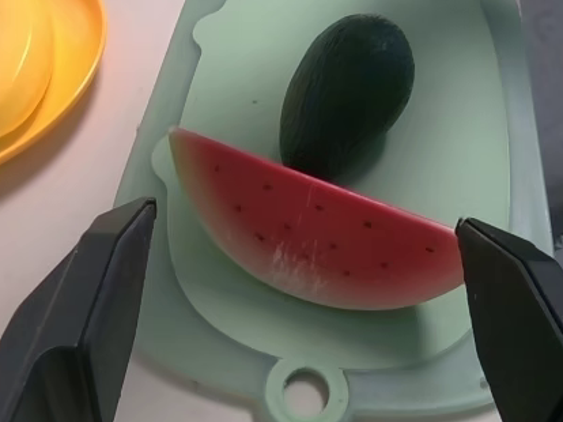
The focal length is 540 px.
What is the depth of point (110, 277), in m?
0.093
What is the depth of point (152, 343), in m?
0.234
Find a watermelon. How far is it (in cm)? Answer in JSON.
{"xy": [303, 242], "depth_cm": 21.1}
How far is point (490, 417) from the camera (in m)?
0.213
